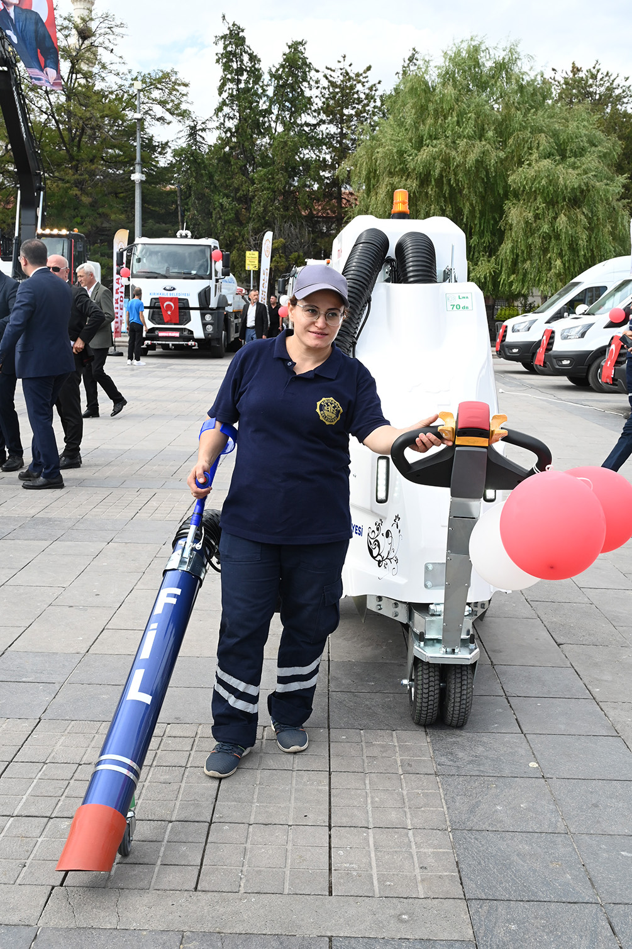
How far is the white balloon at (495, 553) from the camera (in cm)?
309.0
